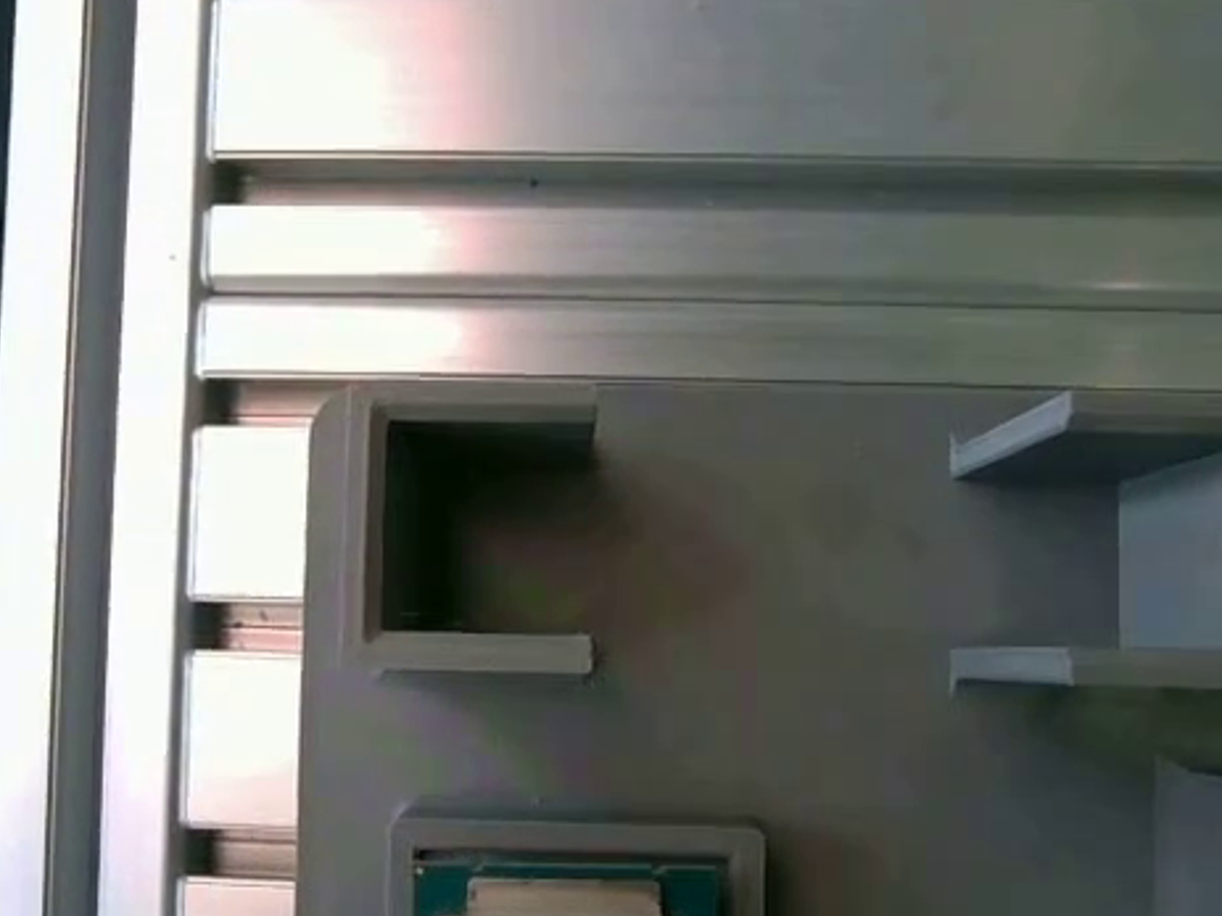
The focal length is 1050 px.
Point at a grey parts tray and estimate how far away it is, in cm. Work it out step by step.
Pixel: (771, 558)
Edge pixels: (301, 779), (1150, 803)
Apparent size = sqrt((1150 - 301)**2 + (803 - 779)**2) = 849 px
Real size ~ 14.0 cm
Depth = focal length * real size / apparent size = 1050 * 14.0 / 849 = 17.3 cm
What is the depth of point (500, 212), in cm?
18.5
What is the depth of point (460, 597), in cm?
17.6
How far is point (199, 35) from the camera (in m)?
0.187
